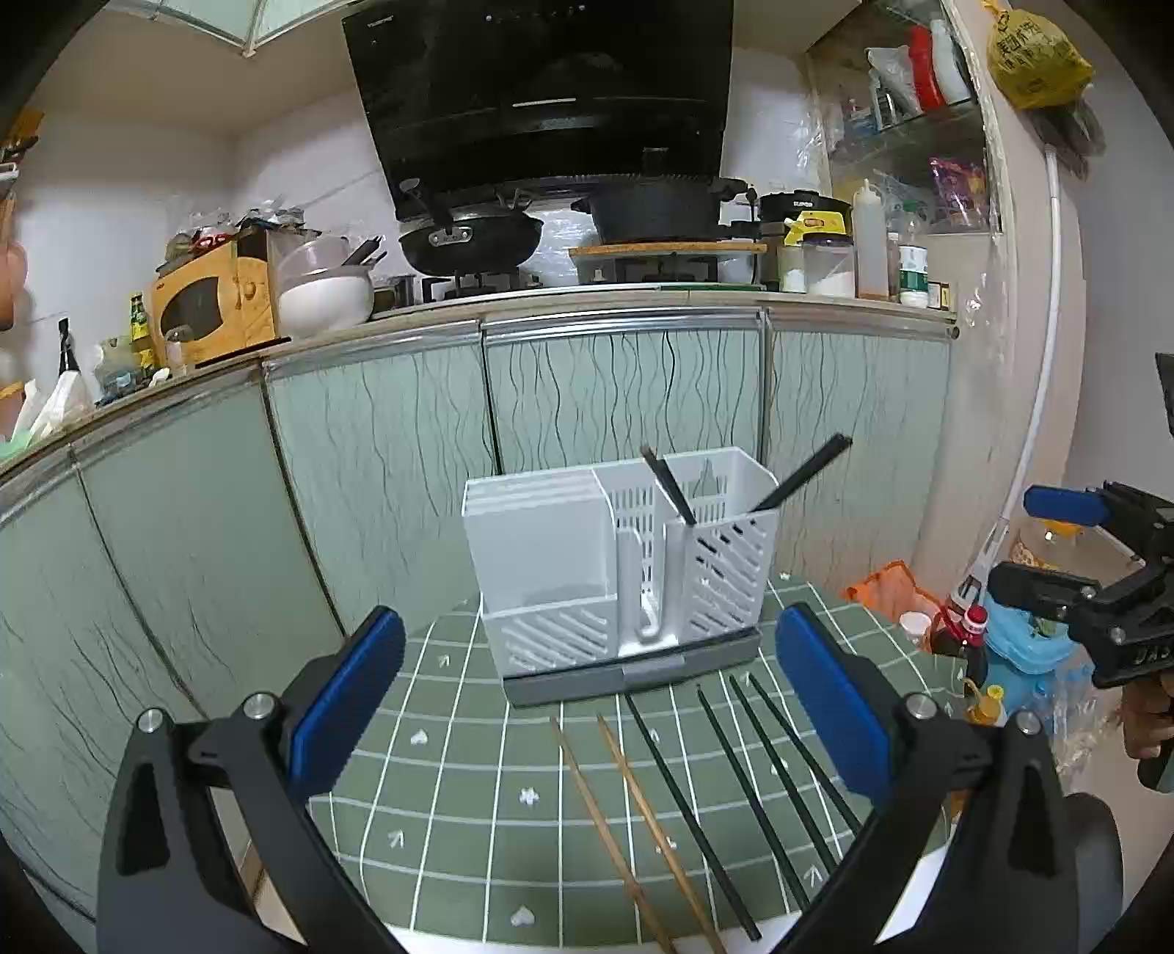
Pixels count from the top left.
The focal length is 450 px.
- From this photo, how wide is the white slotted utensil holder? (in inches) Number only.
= 6.6
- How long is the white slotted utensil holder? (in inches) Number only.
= 9.4
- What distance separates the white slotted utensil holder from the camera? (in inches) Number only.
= 13.3
